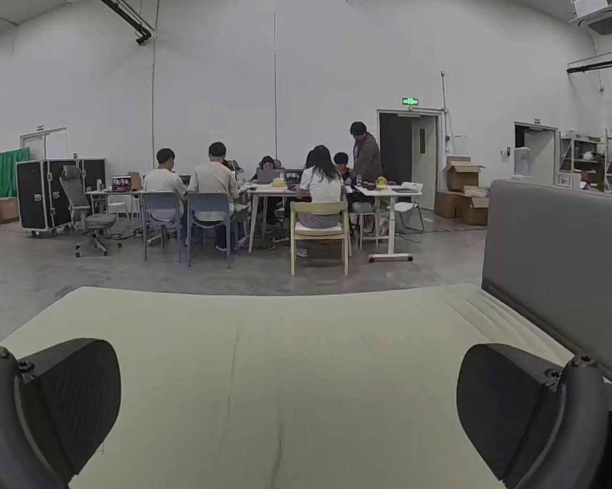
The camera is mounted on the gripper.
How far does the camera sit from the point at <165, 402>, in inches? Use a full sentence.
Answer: Seen from the camera, the point at <165, 402> lies at a depth of 26.7 inches.
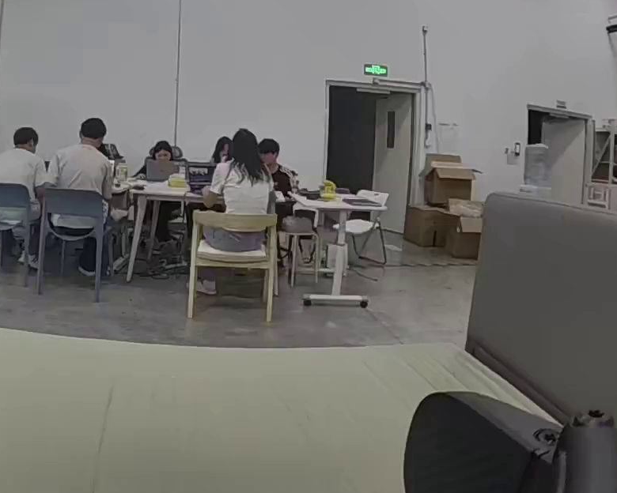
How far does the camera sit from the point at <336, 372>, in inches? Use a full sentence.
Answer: Seen from the camera, the point at <336, 372> lies at a depth of 50.6 inches.
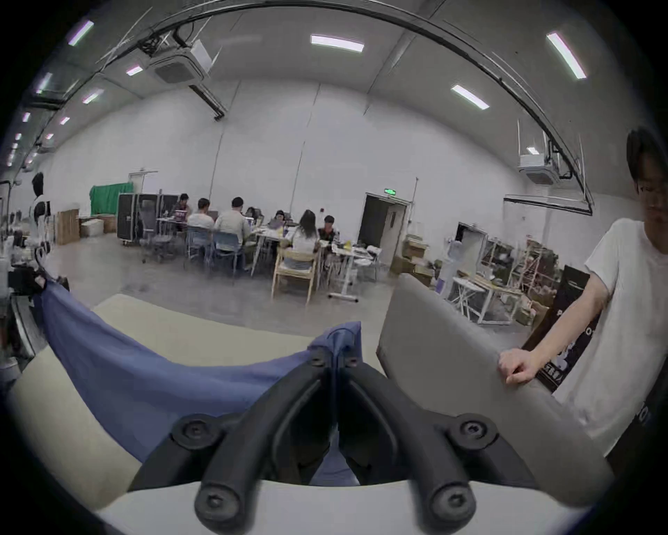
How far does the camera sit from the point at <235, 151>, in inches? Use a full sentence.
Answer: Seen from the camera, the point at <235, 151> lies at a depth of 187.2 inches.
